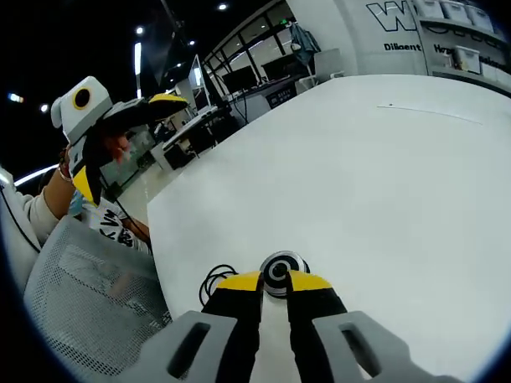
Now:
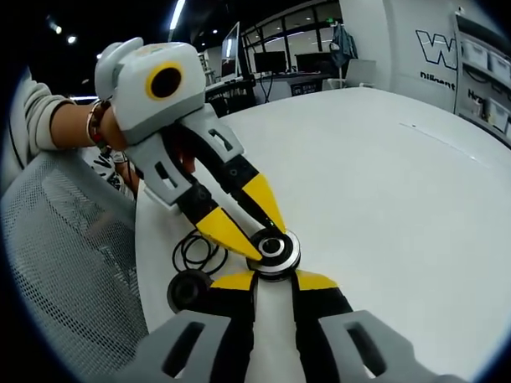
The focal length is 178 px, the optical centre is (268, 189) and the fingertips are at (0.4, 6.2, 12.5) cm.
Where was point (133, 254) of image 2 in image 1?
[162, 300]
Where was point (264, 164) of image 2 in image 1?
[256, 189]
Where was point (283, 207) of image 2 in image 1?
[283, 226]
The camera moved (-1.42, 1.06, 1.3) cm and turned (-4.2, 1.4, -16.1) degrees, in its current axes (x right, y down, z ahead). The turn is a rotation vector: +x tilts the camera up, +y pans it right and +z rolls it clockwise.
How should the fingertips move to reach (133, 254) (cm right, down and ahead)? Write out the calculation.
Same point in image 1: (162, 300)
Lens distortion: too large to triangulate
Depth ≈ 18.0 cm
Right of the camera ≈ -18.6 cm
Down from the camera ≈ 8.9 cm
From the fingertips = (right, down, depth) - fingertips = (-18.6, 8.9, 18.0) - (0.4, 6.2, 12.5) = (-19.0, 2.7, 5.5) cm
If I closed now, would that point be between the fingertips? no
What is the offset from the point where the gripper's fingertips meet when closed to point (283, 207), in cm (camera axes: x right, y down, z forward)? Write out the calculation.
Same point in image 1: (283, 226)
Lens distortion: too large to triangulate
Depth ≈ 18.2 cm
Right of the camera = (x - centre x) × depth / focal length = (283 - 268) × 18.2 / 178 = 1.5 cm
Down from the camera = (y - centre y) × depth / focal length = (207 - 189) × 18.2 / 178 = 1.8 cm
From the fingertips = (right, down, depth) - fingertips = (1.5, 1.8, 18.2) - (0.4, 6.2, 12.5) = (1.1, -4.4, 5.7) cm
If I closed now, would that point be between the fingertips? no
